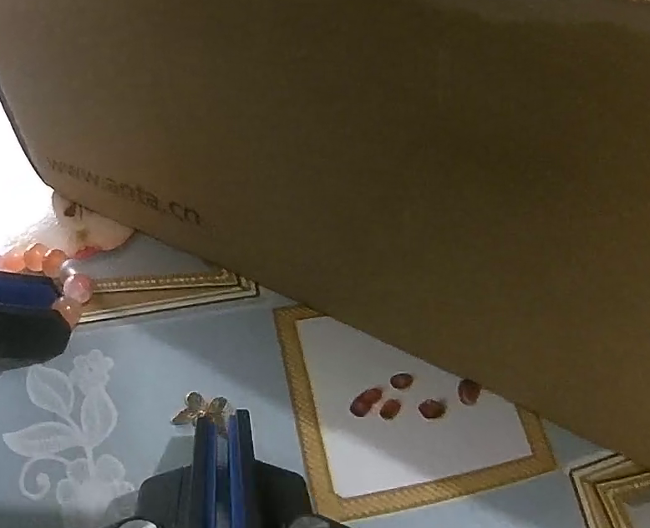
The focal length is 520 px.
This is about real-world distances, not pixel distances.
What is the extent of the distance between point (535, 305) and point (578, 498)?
5.8 cm

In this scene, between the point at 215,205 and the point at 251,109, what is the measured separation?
42 mm

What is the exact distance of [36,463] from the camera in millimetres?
119

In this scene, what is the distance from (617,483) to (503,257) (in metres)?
0.079

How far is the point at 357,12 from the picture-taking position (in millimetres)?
81

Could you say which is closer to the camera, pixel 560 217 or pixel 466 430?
pixel 560 217

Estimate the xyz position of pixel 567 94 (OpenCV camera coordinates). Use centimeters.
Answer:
(4.0, -2.7, 7.3)

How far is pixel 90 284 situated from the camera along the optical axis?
16.1cm

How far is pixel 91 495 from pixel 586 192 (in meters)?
0.134

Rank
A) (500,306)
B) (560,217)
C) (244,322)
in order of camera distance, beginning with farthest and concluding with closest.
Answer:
1. (244,322)
2. (500,306)
3. (560,217)

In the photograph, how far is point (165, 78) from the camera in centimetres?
11.4

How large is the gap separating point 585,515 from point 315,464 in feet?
0.253

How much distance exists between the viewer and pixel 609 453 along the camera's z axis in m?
0.127

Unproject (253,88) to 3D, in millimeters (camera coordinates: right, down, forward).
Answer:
(-14, -37, 105)

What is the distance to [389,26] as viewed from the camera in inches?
3.16

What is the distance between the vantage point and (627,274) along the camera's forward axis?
0.293 ft

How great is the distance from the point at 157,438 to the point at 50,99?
0.367 ft

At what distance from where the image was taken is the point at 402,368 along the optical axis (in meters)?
0.145

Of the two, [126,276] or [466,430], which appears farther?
[126,276]

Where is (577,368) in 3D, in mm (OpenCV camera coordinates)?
(63, 23, 113)

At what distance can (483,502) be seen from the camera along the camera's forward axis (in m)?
0.118

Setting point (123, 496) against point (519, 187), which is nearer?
point (519, 187)

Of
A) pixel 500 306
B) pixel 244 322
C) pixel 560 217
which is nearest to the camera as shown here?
pixel 560 217
